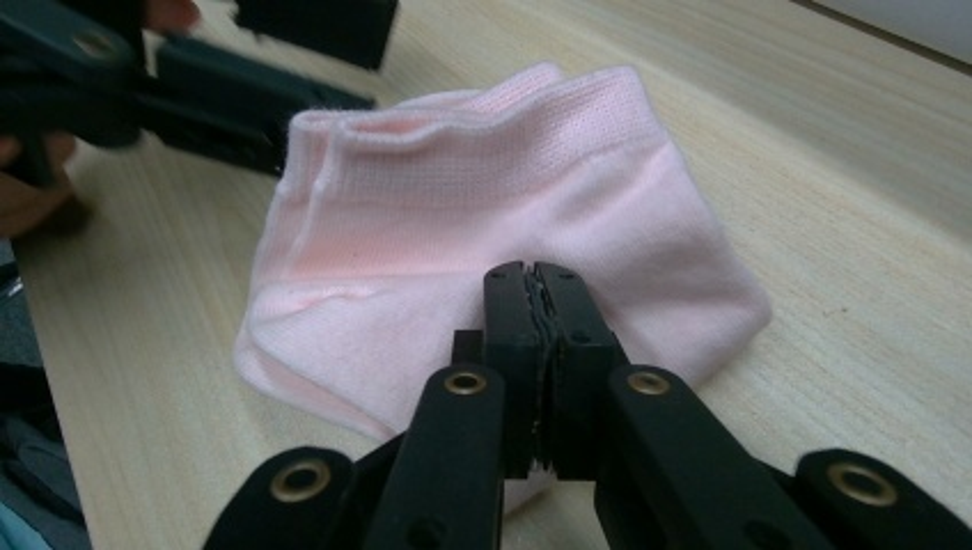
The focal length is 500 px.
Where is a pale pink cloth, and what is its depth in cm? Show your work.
Location: (459, 182)
Edges: (254, 290), (707, 207)
Apparent size = √((707 - 254)² + (290 - 207)²) = 461 px
Physical size ≈ 8.5 cm
Distance = focal length · physical size / apparent size = 500 · 8.5 / 461 = 9.2 cm
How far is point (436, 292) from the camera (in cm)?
9.4
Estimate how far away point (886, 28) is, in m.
0.133
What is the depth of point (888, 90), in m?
0.128
